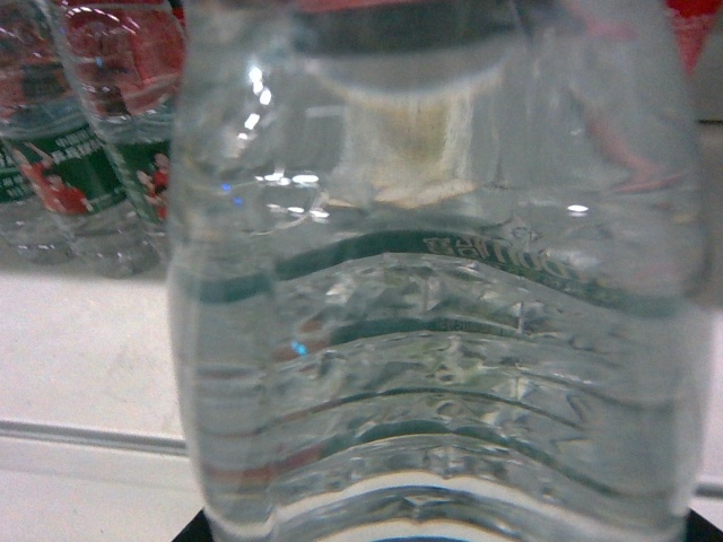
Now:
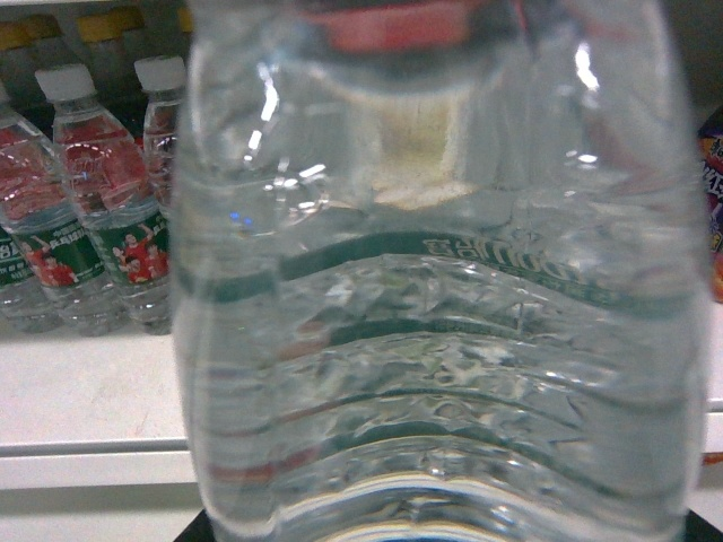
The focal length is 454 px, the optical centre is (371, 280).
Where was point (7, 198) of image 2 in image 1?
out of view
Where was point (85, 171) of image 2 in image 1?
[98, 52]
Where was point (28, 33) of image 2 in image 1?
out of view
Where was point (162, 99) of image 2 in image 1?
out of view
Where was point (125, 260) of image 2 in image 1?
[154, 189]
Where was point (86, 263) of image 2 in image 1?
[103, 187]
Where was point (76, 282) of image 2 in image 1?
[89, 211]
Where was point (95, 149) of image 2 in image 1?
[113, 19]
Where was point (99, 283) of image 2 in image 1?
[121, 213]
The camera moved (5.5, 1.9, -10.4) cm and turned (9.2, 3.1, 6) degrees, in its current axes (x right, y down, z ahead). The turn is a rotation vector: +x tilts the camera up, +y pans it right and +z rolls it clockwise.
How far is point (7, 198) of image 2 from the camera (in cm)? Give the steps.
In image 1: out of view, so can't triangulate
Depth ≈ 32.2 cm
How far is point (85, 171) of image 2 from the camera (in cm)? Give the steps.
In image 1: (98, 52)
Lens distortion: small
With the camera's turn undone = (98, 52) rotated by (-9.2, -3.1, -6) degrees = (63, 160)
Parallax in x = 63 - 85 = -22 px
Pixels from centre = 63 - 371 = -308 px
Depth = (focal length · move right - pixels from centre · move ahead) / parallax = (454 · 5.5 - (-308) · (-10.4)) / (-22) = (2497 - 3203.2) / (-22) = -706.2 / (-22) = 32.1 cm
